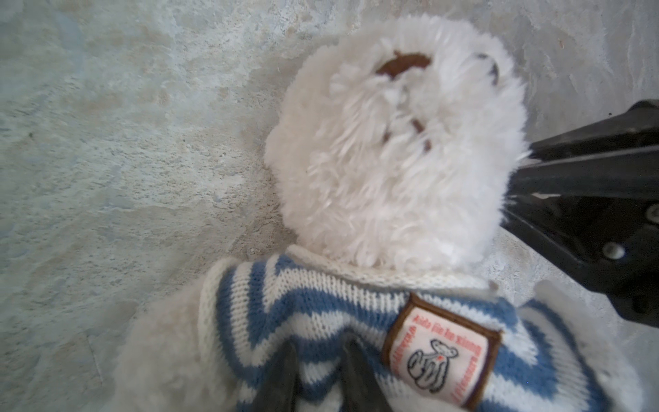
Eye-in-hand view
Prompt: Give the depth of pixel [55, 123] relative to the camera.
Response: 11.9 centimeters.

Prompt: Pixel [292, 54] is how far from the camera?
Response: 16.0 centimeters.

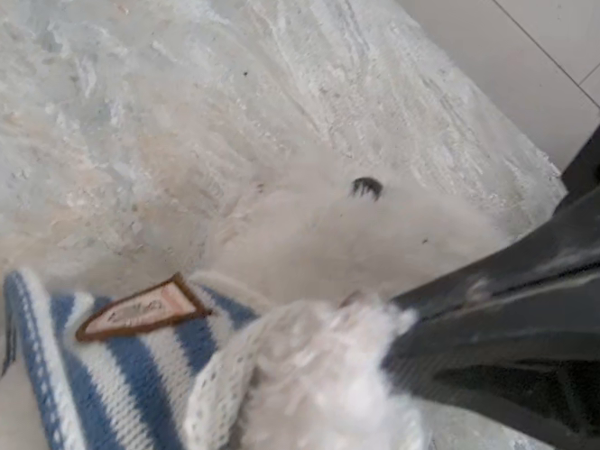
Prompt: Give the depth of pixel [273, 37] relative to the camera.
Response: 51.6 centimeters.

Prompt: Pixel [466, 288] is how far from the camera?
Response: 12.5 centimeters.

